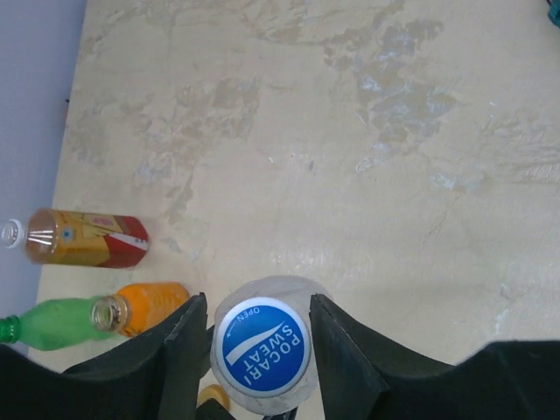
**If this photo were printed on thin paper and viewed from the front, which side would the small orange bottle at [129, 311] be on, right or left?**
left

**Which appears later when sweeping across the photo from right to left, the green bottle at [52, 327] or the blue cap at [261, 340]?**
the green bottle

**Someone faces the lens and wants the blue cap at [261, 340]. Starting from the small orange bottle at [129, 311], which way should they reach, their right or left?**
left

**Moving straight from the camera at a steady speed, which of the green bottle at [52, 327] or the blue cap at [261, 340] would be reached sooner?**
the blue cap

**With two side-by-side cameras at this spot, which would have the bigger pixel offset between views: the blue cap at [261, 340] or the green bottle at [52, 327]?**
the blue cap

